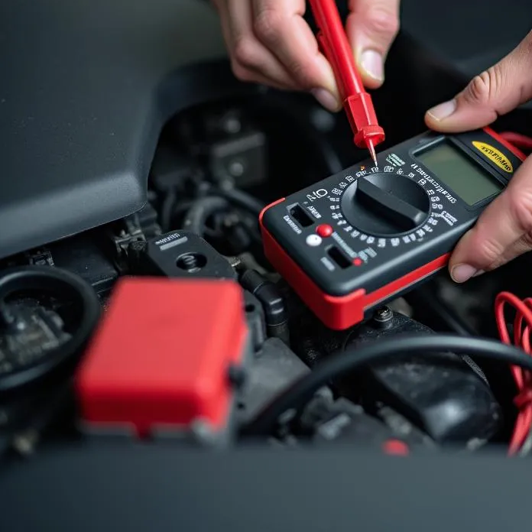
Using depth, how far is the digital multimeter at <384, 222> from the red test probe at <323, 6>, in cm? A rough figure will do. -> about 14cm
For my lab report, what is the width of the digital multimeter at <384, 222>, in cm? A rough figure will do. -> about 6cm
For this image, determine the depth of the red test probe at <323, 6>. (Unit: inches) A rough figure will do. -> about 28in
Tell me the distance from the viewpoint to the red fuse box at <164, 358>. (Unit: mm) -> about 515mm
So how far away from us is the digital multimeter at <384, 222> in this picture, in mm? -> about 633mm
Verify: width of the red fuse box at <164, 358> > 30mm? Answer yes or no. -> yes
